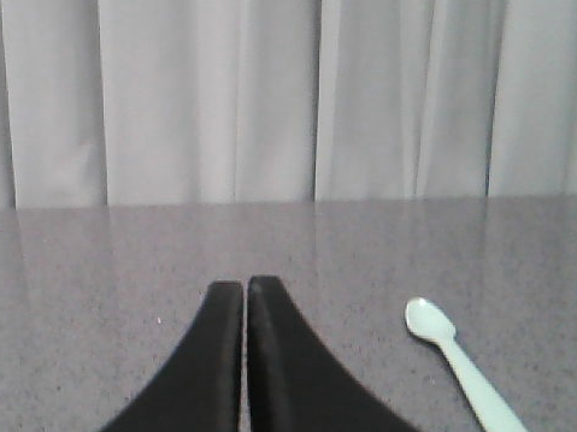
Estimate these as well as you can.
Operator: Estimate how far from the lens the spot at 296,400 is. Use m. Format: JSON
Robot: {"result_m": 0.078}
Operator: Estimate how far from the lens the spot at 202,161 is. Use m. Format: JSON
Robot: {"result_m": 0.785}
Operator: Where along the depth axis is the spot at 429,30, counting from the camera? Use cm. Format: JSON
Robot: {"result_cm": 74.8}
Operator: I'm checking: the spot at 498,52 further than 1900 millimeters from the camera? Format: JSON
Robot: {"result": false}
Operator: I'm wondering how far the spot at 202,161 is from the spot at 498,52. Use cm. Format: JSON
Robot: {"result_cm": 40.6}
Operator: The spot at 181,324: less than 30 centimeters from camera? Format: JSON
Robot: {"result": false}
